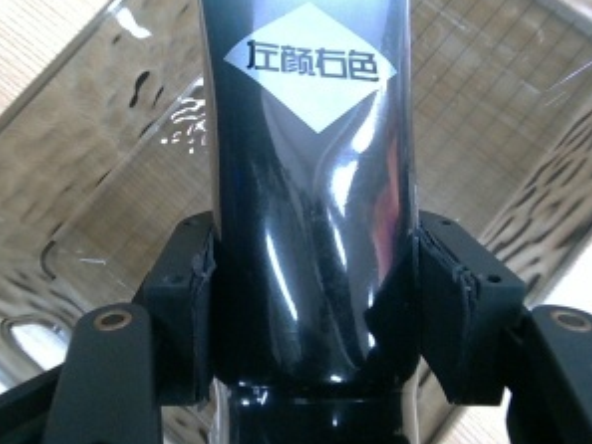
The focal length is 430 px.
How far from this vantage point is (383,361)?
7.6 cm

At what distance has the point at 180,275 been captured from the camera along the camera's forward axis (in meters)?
0.071

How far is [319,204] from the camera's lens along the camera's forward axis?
0.075 m

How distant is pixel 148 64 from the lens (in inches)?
6.60

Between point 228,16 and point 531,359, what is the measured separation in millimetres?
74

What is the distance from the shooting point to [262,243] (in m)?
0.076

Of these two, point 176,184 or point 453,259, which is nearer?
point 453,259

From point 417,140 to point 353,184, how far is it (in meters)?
0.138

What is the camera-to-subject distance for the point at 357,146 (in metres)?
0.077

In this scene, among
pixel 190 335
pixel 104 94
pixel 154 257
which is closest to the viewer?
pixel 190 335

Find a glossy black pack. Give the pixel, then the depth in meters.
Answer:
(307, 180), 0.075 meters

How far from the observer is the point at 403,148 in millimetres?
81

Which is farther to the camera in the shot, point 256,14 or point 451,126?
point 451,126

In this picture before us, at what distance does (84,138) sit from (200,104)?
5.9 centimetres

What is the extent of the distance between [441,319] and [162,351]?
4.9 centimetres

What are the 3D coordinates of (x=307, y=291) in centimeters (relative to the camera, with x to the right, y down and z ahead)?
(0.2, 1.2, 7.4)

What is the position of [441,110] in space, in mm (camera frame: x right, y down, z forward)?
(67, -52, 204)

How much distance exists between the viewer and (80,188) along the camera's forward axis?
0.611ft
